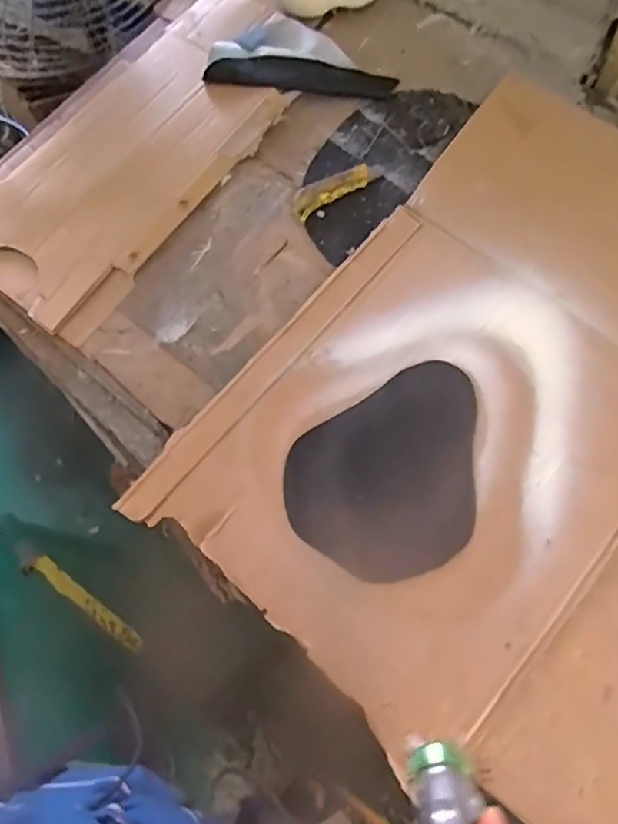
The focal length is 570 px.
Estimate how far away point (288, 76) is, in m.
0.853
